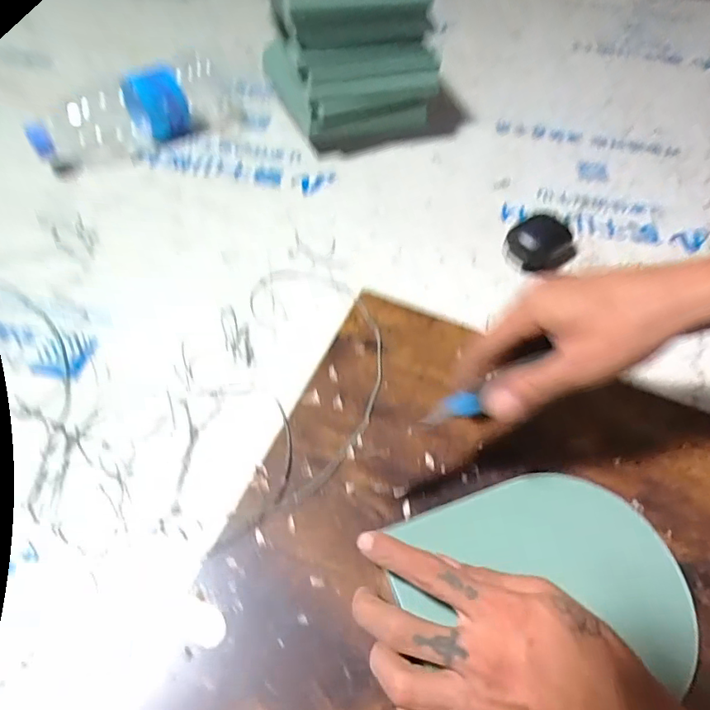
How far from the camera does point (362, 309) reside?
1.445ft

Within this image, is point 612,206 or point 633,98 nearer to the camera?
point 612,206

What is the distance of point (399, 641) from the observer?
10.07 inches

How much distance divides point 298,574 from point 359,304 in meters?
0.225

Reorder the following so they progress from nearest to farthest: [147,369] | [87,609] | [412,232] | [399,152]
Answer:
[87,609], [147,369], [412,232], [399,152]

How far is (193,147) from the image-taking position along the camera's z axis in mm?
555

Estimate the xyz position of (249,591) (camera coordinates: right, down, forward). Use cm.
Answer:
(-6.5, 14.5, 31.0)

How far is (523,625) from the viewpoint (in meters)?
0.251

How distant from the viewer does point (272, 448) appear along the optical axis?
36.1 cm

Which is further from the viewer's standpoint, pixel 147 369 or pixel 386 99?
pixel 386 99

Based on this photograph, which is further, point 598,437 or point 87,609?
point 598,437

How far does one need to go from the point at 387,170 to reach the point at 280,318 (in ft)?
0.756

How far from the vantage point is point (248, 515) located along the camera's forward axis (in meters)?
0.336

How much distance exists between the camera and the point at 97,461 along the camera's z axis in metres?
0.349

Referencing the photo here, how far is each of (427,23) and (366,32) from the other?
71 millimetres

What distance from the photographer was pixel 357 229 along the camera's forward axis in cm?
50.2

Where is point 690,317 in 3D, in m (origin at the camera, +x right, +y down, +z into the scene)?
(0.179, -0.020, 0.269)

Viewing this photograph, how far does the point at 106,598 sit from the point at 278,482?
0.121 metres

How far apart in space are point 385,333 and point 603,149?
1.350 feet

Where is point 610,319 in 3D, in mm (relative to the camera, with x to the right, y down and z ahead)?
(140, -19, 277)

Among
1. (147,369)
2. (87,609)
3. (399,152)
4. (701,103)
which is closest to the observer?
(87,609)

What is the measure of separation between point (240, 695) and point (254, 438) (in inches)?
6.14

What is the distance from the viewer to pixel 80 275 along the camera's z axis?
1.455 ft
